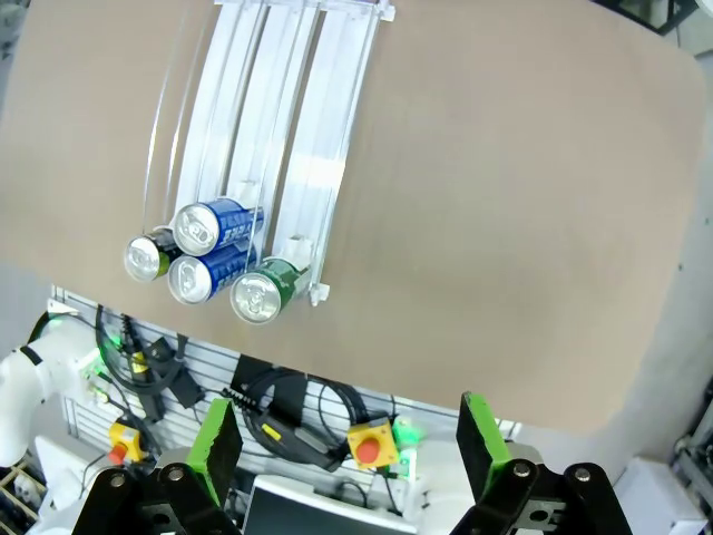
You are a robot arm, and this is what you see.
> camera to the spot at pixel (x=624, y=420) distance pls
Approximately 1.45 m.
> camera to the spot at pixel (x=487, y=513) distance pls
Approximately 0.08 m.
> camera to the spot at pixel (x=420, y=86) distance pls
Approximately 0.44 m.
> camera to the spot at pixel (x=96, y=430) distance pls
Approximately 0.84 m.
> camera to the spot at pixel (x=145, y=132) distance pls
Approximately 0.50 m.
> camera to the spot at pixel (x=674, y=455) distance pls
Approximately 1.46 m.
